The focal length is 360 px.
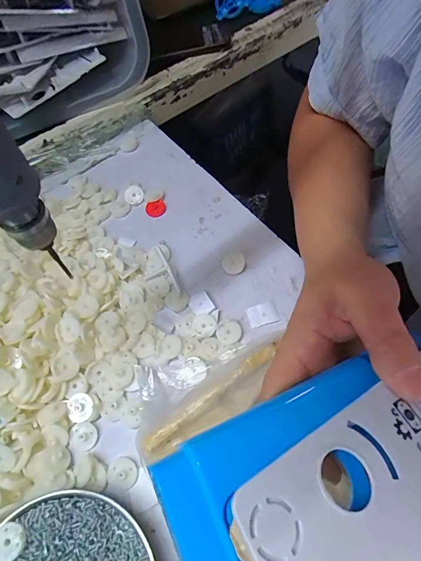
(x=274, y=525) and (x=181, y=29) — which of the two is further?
(x=181, y=29)

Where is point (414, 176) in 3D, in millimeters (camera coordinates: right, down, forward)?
(142, -72, 247)

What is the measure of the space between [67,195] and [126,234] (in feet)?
0.347

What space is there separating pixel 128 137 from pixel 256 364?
1.186 feet

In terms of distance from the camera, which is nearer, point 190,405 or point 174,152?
point 190,405

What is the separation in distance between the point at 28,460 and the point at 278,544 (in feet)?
0.778

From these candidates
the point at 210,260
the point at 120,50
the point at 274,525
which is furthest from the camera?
the point at 120,50

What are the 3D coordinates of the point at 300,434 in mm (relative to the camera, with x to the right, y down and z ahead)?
(39, 66, 152)

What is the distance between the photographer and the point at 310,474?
0.438 ft

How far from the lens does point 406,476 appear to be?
0.142 meters

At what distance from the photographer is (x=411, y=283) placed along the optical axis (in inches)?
12.17

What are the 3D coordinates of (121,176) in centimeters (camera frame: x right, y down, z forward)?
(-11.1, -13.0, 44.2)

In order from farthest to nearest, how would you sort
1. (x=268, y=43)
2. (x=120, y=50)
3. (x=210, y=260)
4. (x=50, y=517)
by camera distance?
1. (x=268, y=43)
2. (x=120, y=50)
3. (x=210, y=260)
4. (x=50, y=517)

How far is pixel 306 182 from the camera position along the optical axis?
314 mm

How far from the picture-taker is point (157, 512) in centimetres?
27.0

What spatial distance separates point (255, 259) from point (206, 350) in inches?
4.33

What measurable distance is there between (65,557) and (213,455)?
197 mm

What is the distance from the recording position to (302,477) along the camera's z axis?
0.132 m

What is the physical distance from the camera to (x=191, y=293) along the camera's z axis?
0.355m

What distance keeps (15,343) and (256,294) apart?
22.3cm

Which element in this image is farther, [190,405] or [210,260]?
[210,260]

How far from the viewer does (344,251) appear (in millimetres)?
221

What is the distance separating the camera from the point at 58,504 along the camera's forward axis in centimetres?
25.9
